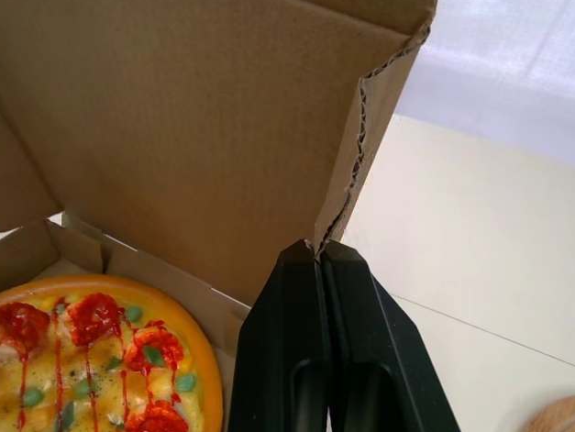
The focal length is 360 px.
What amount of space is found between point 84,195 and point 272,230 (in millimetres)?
138

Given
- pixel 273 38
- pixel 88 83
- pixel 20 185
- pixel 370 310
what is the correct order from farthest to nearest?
pixel 20 185 > pixel 88 83 > pixel 273 38 > pixel 370 310

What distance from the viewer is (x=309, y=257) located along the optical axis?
0.080 m

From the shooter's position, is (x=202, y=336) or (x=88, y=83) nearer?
(x=88, y=83)

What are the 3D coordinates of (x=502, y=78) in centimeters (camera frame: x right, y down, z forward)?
(33.9, -21.7, 56.2)

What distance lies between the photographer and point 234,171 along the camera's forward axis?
144 mm

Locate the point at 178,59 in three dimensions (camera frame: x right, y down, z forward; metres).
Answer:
(-0.036, -0.052, 0.118)

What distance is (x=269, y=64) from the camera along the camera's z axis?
102 millimetres

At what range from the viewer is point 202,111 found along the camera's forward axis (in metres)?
0.129

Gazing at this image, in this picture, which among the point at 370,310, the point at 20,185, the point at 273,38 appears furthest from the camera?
the point at 20,185

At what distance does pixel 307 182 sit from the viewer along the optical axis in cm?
12.7

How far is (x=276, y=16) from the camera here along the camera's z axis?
91 mm

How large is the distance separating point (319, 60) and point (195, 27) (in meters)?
0.041

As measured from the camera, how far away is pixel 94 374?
0.657ft

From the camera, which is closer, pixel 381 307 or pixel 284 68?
pixel 381 307

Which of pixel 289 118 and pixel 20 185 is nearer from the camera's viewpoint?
pixel 289 118

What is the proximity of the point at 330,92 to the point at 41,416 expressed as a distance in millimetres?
213

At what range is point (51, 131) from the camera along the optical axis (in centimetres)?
18.9

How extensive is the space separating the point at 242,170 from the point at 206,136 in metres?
0.019

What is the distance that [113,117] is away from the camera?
0.515 feet

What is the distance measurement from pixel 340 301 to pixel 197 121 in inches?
3.73

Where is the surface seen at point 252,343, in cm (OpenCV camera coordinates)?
(-0.6, 2.2, 6.2)

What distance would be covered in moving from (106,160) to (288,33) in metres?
0.134
